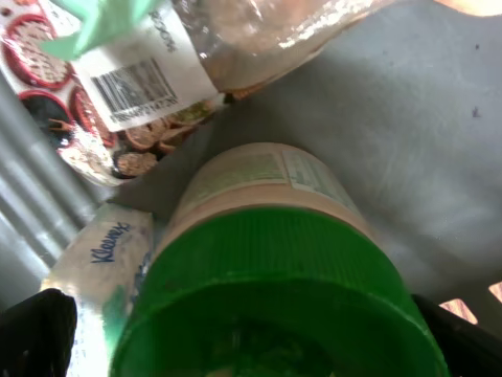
The in-plane displacement between the gripper axis and the green-lidded jar at (275, 298) amounts to 1 centimetre to the right and 3 centimetres up.
